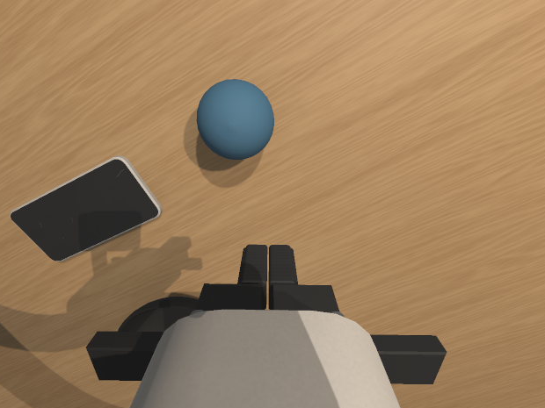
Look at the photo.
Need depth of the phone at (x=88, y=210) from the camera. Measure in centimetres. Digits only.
28.6
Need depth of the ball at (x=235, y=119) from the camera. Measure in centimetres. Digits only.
19.4
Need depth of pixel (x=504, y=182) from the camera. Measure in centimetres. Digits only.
29.2
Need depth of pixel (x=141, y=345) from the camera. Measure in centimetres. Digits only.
7.0
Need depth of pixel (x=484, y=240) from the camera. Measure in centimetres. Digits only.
32.4
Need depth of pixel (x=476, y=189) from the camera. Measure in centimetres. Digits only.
29.5
